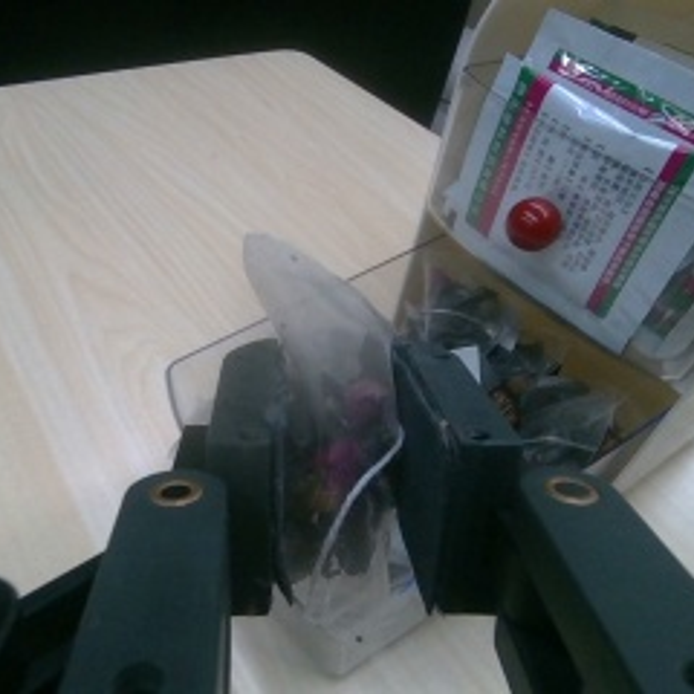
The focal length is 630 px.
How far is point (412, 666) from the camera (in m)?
0.235
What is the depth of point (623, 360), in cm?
21.1
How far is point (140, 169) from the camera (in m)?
0.468
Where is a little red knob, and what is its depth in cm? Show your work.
Location: (536, 218)
Opposite edges: (507, 224), (562, 224)
Apparent span = 562 - 507 = 55 px
Actual span ≈ 1.7 cm
Distance = focal length · actual span / apparent span = 630 · 1.7 / 55 = 19.5 cm
